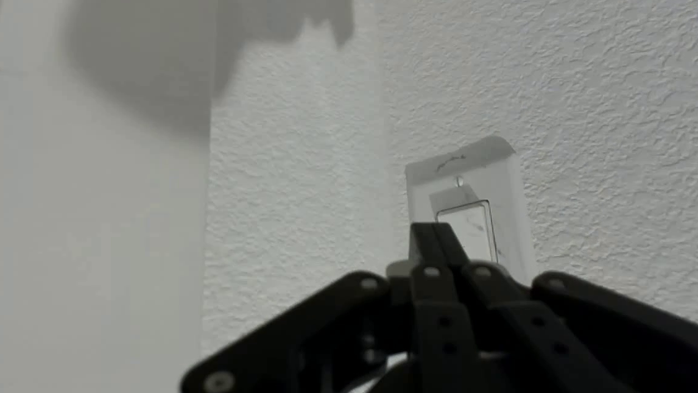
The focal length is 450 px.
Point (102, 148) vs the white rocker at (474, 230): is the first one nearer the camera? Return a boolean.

True

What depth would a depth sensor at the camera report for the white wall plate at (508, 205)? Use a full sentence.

The white wall plate at (508, 205) sits 24.4 cm from the camera.

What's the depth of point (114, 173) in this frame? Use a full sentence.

The estimated depth of point (114, 173) from the camera is 16.8 cm.

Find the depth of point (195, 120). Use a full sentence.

The depth of point (195, 120) is 20.1 cm.

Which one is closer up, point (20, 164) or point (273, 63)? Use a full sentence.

Point (20, 164) and point (273, 63) differ in depth, and the closer of them is point (20, 164).

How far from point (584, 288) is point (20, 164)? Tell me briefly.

Straight-line distance, point (20, 164) to point (584, 288): 17.5 cm.

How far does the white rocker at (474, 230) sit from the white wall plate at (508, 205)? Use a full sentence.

The Euclidean distance from the white wall plate at (508, 205) to the white rocker at (474, 230) measures 2.3 cm.

